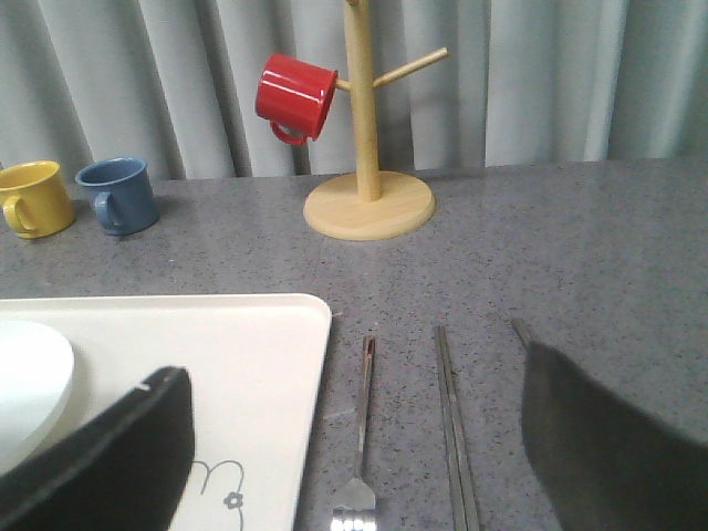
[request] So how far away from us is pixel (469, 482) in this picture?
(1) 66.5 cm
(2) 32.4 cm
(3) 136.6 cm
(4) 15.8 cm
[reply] 2
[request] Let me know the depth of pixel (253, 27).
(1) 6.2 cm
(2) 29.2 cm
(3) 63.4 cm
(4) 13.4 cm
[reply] 3
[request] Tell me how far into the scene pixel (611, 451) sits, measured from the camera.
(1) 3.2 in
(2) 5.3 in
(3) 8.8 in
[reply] 1
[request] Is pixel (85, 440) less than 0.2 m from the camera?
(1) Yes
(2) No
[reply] 1
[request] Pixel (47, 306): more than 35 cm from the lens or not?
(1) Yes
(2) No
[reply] 1
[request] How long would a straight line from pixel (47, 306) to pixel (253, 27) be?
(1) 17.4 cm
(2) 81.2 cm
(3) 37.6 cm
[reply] 3
